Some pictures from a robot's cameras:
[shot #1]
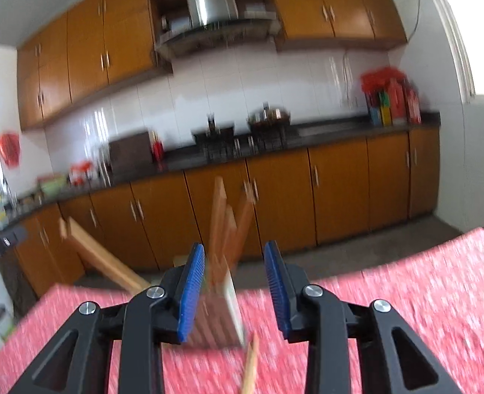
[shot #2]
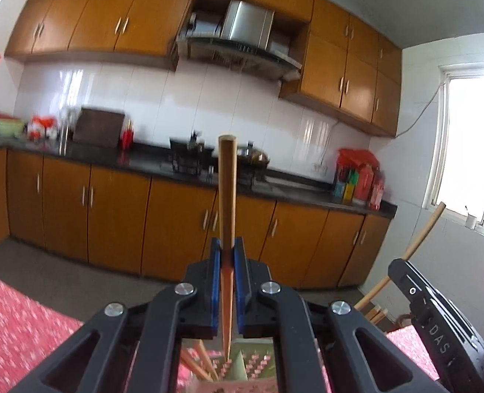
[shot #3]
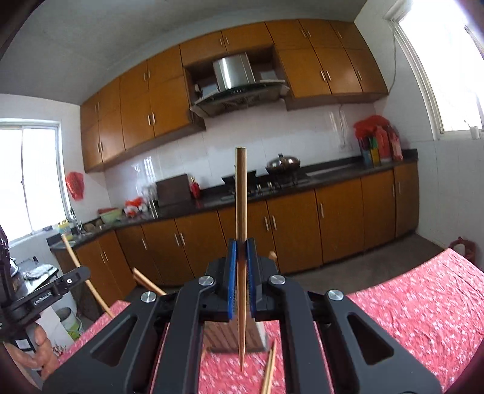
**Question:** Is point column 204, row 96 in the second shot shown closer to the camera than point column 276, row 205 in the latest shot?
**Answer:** no

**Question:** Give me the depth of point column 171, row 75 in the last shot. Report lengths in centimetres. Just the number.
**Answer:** 149

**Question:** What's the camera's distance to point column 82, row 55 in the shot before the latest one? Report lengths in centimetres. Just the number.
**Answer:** 116

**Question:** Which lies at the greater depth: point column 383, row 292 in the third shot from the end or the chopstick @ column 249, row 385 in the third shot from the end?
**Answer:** point column 383, row 292 in the third shot from the end

